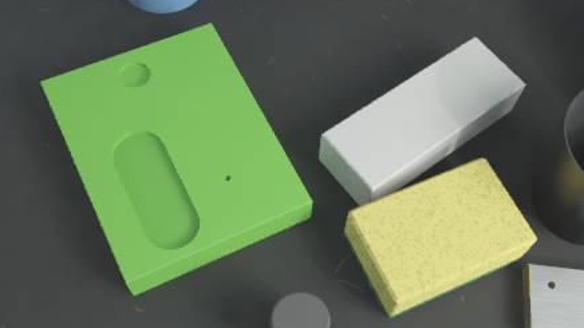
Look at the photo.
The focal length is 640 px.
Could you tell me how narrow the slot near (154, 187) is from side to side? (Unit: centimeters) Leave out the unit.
3.4
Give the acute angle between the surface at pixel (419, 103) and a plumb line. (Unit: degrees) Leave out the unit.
90
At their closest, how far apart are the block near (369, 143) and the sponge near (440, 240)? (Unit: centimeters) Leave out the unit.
0.7
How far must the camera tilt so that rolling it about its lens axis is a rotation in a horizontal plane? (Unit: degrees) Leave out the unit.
30
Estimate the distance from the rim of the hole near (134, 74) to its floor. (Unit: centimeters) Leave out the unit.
0.4
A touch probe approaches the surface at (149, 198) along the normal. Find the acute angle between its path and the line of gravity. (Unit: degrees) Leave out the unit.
0
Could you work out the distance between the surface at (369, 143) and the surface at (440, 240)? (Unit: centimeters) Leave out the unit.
8.0
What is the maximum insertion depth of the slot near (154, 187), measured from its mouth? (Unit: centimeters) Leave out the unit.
0.4
